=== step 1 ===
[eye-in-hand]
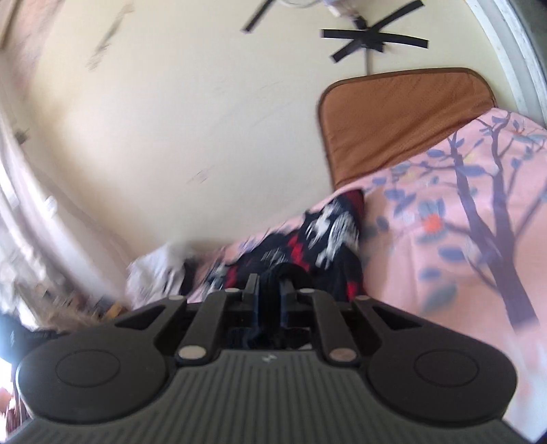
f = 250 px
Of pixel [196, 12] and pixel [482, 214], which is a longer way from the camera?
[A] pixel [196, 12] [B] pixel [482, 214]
A
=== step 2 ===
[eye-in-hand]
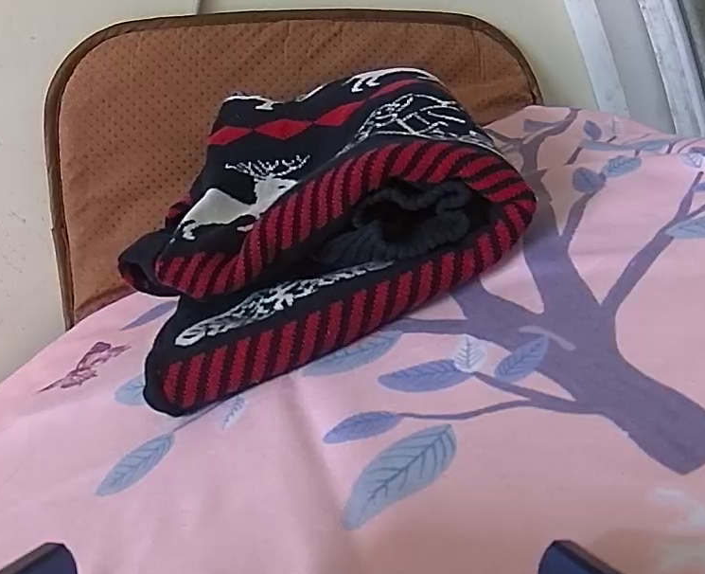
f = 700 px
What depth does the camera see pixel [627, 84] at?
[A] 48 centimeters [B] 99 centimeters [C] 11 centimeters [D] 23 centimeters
A
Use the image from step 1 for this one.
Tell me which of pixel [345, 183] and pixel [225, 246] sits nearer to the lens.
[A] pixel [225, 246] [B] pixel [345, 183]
B
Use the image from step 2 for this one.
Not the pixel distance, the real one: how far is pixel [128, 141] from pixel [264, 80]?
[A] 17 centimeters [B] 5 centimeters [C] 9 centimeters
C
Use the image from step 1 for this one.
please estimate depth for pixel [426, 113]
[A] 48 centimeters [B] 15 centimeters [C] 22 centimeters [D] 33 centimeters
D
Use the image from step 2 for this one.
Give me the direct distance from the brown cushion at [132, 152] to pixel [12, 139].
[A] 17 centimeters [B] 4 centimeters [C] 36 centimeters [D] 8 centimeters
D
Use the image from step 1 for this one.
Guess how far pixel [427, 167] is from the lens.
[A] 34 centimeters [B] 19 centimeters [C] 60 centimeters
A
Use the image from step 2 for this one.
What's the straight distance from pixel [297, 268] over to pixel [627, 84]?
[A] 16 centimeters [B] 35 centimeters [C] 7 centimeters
B
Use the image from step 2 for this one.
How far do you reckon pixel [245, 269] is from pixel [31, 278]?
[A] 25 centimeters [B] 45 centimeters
A
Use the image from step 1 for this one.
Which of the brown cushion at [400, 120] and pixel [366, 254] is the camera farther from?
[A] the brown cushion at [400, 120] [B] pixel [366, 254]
A
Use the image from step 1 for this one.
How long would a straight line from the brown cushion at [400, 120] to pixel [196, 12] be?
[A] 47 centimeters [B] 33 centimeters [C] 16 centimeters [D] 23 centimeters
A
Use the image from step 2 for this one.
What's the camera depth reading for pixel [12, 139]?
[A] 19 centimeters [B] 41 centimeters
B
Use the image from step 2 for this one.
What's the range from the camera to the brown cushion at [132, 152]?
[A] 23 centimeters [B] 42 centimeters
B
